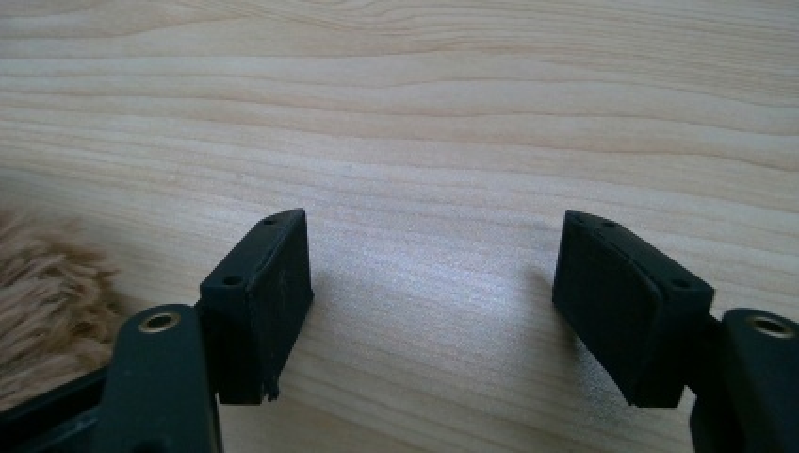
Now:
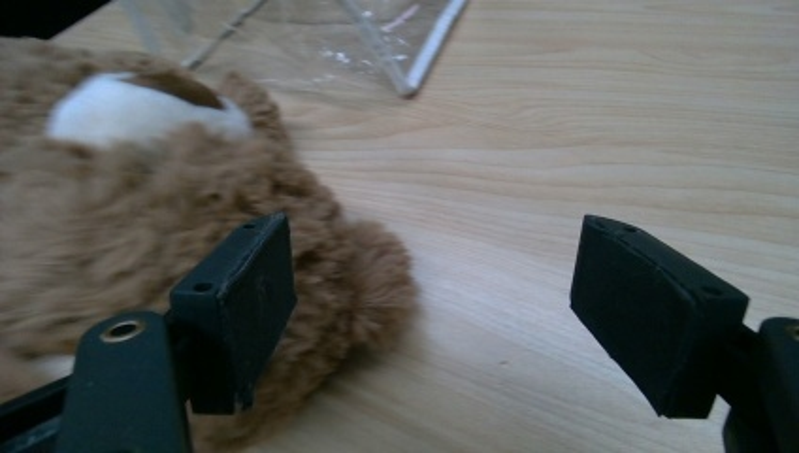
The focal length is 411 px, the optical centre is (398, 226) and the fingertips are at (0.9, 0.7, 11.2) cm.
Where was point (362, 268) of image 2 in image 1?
out of view
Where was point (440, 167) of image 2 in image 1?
[217, 87]
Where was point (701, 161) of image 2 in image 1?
[599, 76]
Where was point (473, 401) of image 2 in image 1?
out of view
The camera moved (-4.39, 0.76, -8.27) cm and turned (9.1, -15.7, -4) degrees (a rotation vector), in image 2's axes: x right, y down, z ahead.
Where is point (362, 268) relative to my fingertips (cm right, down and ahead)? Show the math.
In image 1: out of view, so can't triangulate
Depth ≈ 17.7 cm
Right of the camera = (x − centre x) × depth ÷ focal length = (362 − 398) × 17.7 ÷ 411 = -1.6 cm
Down from the camera = (y − centre y) × depth ÷ focal length = (268 − 226) × 17.7 ÷ 411 = 1.8 cm
Offset = (right, down, depth) − fingertips = (-1.6, 1.8, 17.7) − (0.9, 0.7, 11.2) = (-2.5, 1.1, 6.5) cm
If I closed now, would that point be between the fingertips? no
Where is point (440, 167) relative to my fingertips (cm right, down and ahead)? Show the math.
In image 1: (217, 87)
Lens distortion: small
With the camera's turn undone = (217, 87) rotated by (-9.1, 15.7, 4) degrees = (351, 157)
Shift in x = 351 − 440 = -89 px
Pixels from centre = 351 − 398 = -47 px
Depth = (focal length × move right − pixels from centre × move ahead) ÷ shift = (411 × (-4.39) − (-47) × (-8.27)) ÷ (-89) = (-1804.29 − 388.69) ÷ (-89) = -2192.98 ÷ (-89) = 24.6 cm
Right of the camera = (x − centre x) × depth ÷ focal length = (440 − 398) × 24.6 ÷ 411 = 2.5 cm
Down from the camera = (y − centre y) × depth ÷ focal length = (167 − 226) × 24.6 ÷ 411 = -3.5 cm
Offset = (right, down, depth) − fingertips = (2.5, -3.5, 24.6) − (0.9, 0.7, 11.2) = (1.6, -4.2, 13.4) cm
If I closed now, would that point be between the fingertips? no
